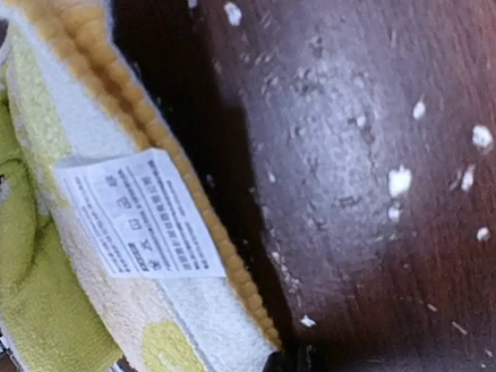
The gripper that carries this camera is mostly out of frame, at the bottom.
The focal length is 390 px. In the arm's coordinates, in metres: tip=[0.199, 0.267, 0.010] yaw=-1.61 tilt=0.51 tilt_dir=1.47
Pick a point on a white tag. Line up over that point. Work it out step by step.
White tag: at (131, 201)
Spot straight below the gripper: (299, 363)
Gap right in the picture ≈ -0.025 m
Gap up in the picture ≈ 0.052 m
Picture right, in the arm's axes = (cos(yaw), sin(yaw)) = (cos(-1.61), sin(-1.61)) = (-0.039, -0.999)
Picture up, in the arm's axes = (-sin(yaw), cos(yaw)) = (0.999, -0.039)
Move = gap right * picture right + gap up * picture up = -0.025 * (-0.039, -0.999) + 0.052 * (0.999, -0.039) = (0.053, 0.023) m
New position = tip + move = (0.199, 0.267) + (0.053, 0.023) = (0.252, 0.290) m
Length of the move = sqrt(0.053^2 + 0.023^2) = 0.058 m
Already lined up (within 0.02 m)? 0.058 >= 0.02, so no
